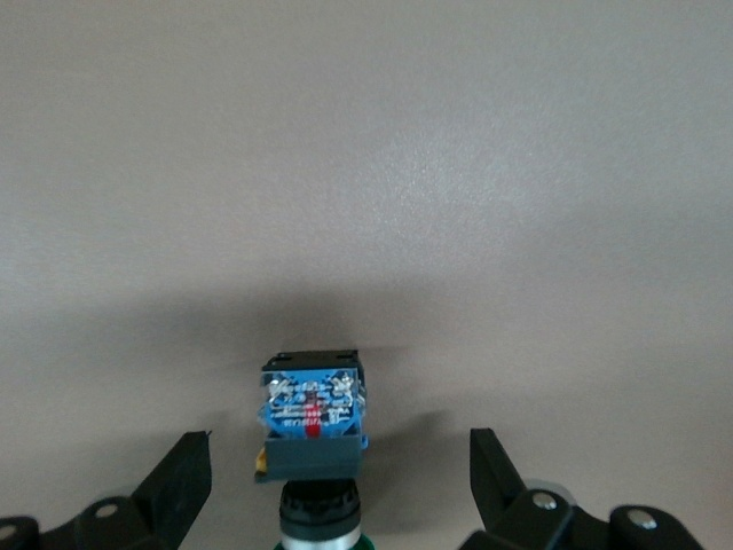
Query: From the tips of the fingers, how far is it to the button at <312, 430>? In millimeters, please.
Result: 25 mm
